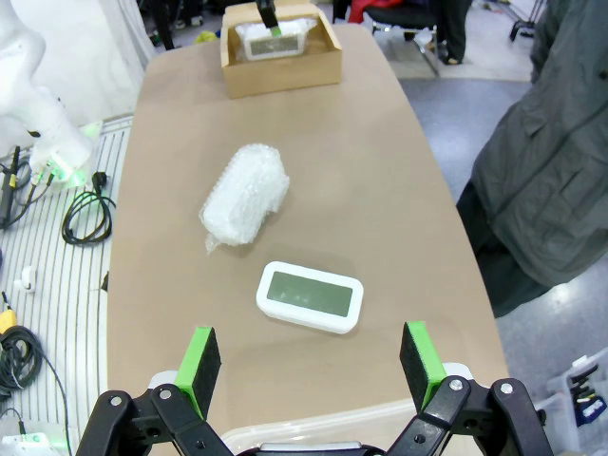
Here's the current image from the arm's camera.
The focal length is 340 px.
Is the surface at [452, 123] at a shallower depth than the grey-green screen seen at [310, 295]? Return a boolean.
False

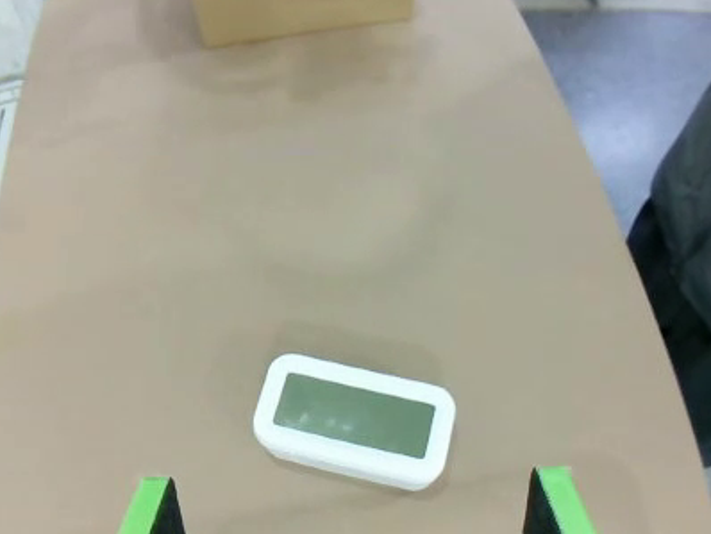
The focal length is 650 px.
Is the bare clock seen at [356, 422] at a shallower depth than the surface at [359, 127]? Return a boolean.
True

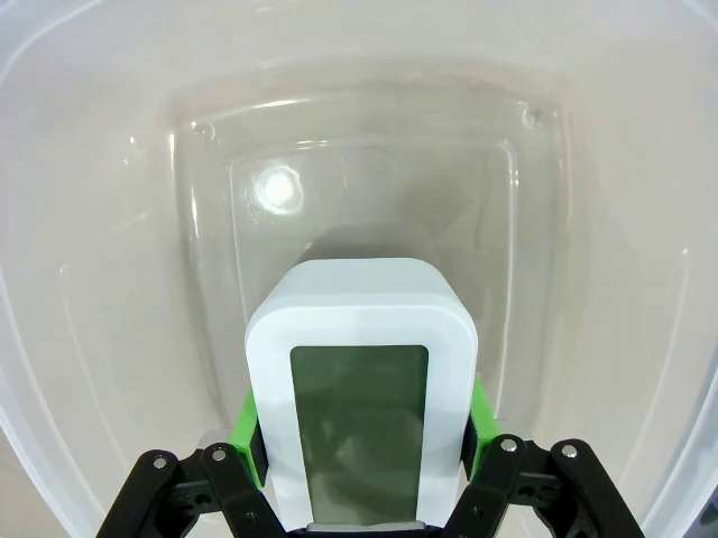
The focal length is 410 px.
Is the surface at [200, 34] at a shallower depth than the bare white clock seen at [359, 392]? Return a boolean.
False

